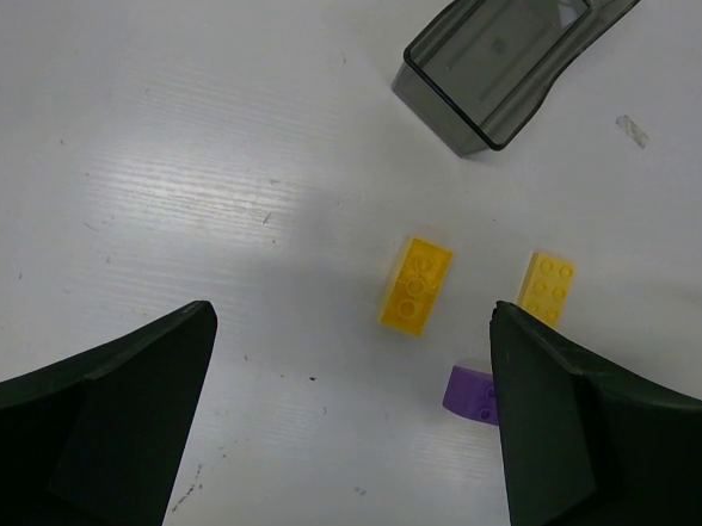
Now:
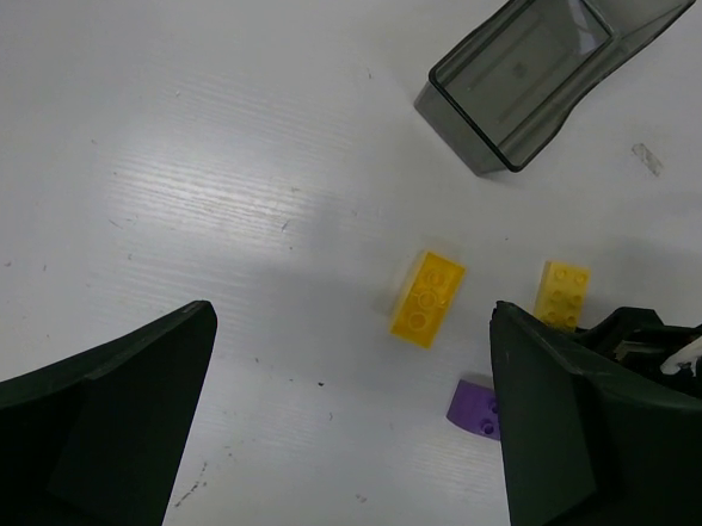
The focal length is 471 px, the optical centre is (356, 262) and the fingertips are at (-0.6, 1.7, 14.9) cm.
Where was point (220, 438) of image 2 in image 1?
[213, 439]
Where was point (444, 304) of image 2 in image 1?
[434, 290]
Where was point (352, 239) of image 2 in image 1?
[336, 229]
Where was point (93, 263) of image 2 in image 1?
[71, 268]
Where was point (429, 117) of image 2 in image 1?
[407, 99]
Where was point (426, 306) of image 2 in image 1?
[415, 293]
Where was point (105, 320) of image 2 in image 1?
[86, 325]
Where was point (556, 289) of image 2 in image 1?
[541, 280]
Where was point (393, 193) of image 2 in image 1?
[375, 180]
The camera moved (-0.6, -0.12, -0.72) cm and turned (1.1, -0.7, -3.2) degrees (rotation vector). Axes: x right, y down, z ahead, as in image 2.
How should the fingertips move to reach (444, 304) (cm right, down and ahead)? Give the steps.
Same point in image 1: (434, 290)
Lens distortion: small
Without the rotation = (434, 290) rotated by (-1.1, 0.7, 3.2) degrees = (438, 304)
Parallax in x = 438 - 444 = -6 px, too small to triangulate
Depth: about 32.4 cm
Right of the camera = (x - centre x) * depth / focal length = (444 - 356) * 32.4 / 471 = 6.1 cm
Down from the camera = (y - centre y) * depth / focal length = (304 - 262) * 32.4 / 471 = 2.9 cm
From the fingertips = (right, down, depth) - fingertips = (6.1, 2.9, 32.4) - (-0.6, 1.7, 14.9) = (6.7, 1.2, 17.5) cm
Would the fingertips close on that exact spot? no
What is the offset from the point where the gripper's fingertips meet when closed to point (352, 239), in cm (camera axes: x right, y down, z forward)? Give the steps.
Same point in image 1: (336, 229)
Lens distortion: small
Without the rotation = (336, 229) rotated by (-1.1, 0.7, 3.2) degrees = (343, 237)
Parallax in x = 343 - 352 = -9 px, too small to triangulate
Depth: about 33.6 cm
Right of the camera = (x - centre x) * depth / focal length = (352 - 356) * 33.6 / 471 = -0.3 cm
Down from the camera = (y - centre y) * depth / focal length = (239 - 262) * 33.6 / 471 = -1.6 cm
From the fingertips = (right, down, depth) - fingertips = (-0.3, -1.6, 33.6) - (-0.6, 1.7, 14.9) = (0.3, -3.3, 18.7) cm
Would the fingertips close on that exact spot? no
